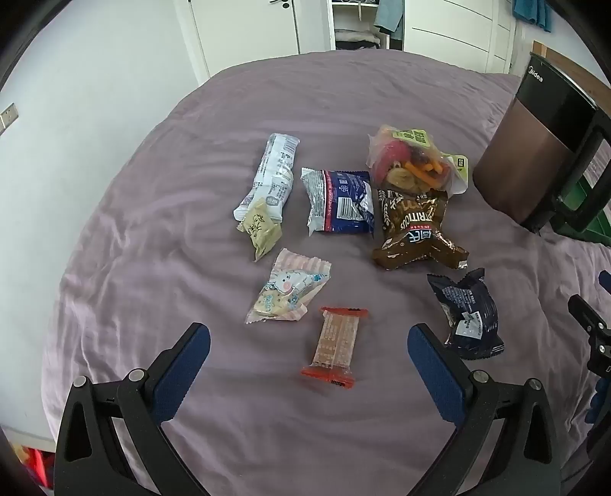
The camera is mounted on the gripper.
Going straight from the purple bed sheet at pixel 152,190 to the spot at pixel 201,317 covers 9.3 in.
The white packet at pixel 270,176 sits 9.9 in from the camera.
The direct distance between the spot at pixel 322,154 and the white packet at pixel 270,176 works out to 3.2 in.
The difference in camera distance, the brown bag at pixel 414,228 minus the dark blue bag at pixel 469,314, is 1.4 in.
From the viewpoint of this photo, the pink cartoon packet at pixel 287,286 is 6.9 in away.
In camera coordinates, the purple bed sheet at pixel 152,190 has a depth of 11.5 in.
From the viewpoint of this photo, the orange-ended bar at pixel 335,347 is 6.2 in away.
As the crow flies, the dark blue bag at pixel 469,314 to the orange-ended bar at pixel 335,347 is 3.9 in.
